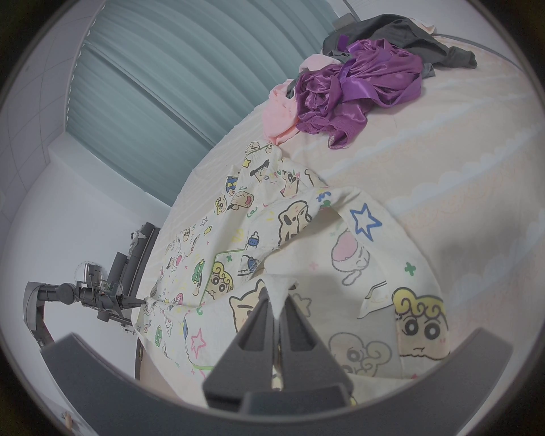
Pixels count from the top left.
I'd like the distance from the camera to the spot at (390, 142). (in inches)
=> 4.9
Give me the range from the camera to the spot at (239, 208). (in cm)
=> 23.0
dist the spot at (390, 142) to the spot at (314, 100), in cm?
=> 14.1
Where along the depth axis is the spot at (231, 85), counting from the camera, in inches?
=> 39.7
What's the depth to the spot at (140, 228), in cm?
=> 184.0
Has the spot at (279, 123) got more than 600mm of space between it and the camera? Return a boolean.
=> False
